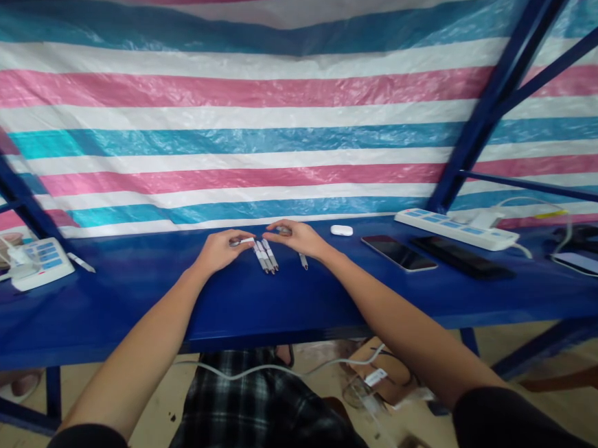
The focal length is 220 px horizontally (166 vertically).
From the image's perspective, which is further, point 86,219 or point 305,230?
point 86,219

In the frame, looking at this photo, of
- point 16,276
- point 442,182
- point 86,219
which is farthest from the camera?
point 442,182

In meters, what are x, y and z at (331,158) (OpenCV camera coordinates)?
(0.085, -0.247, 0.655)

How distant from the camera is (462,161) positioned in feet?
2.269

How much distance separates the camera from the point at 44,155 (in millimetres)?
381

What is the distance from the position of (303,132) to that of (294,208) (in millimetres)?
282

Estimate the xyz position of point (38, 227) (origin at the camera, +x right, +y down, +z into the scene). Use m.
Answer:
(-0.699, 0.013, 0.427)

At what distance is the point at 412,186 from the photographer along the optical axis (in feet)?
2.498

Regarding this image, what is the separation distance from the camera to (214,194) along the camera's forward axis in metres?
0.576

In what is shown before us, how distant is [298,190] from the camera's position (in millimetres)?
680

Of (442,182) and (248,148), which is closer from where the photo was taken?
(248,148)

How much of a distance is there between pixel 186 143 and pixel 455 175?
2.393ft

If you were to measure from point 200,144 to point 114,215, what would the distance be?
38.2 cm

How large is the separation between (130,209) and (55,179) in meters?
0.201

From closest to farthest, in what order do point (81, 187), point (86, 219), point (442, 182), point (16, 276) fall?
point (16, 276) < point (81, 187) < point (86, 219) < point (442, 182)

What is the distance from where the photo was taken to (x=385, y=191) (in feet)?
2.473

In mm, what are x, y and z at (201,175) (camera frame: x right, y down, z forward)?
(-264, -178, 542)

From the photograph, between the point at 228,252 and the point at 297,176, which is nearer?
the point at 228,252

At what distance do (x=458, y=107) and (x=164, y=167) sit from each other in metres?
0.724

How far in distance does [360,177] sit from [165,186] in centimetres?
56.3

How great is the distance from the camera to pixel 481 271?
0.783m

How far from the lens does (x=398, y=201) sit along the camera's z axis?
796 millimetres

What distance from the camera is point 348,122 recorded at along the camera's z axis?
0.604m
